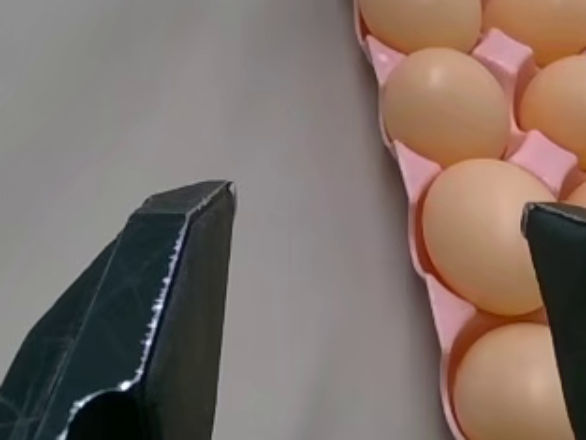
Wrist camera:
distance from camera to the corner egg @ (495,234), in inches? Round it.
Maybe 8 in.
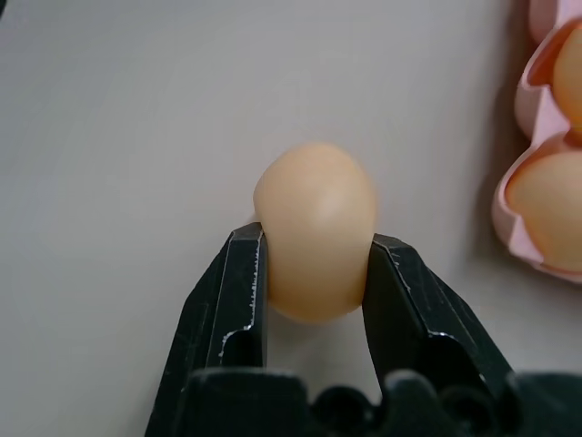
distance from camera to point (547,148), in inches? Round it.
Maybe 5 in.
